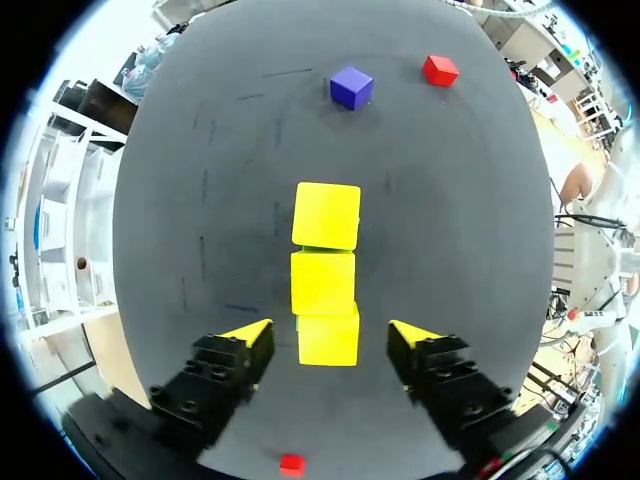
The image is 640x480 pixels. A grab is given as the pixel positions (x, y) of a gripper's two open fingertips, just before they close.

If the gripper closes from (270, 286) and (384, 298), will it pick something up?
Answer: Yes

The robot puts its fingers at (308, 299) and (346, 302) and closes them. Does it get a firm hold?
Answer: No

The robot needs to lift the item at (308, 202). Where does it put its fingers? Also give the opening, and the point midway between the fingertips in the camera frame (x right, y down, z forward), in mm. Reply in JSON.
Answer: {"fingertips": [[283, 272], [368, 272]], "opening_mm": 52, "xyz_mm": [-2, 17, 127]}

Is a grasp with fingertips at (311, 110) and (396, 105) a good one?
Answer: No

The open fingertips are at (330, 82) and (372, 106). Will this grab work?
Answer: Yes

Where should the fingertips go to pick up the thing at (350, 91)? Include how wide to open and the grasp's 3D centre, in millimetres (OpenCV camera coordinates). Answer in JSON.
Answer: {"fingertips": [[312, 92], [388, 93]], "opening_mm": 80, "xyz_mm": [22, -159, 176]}

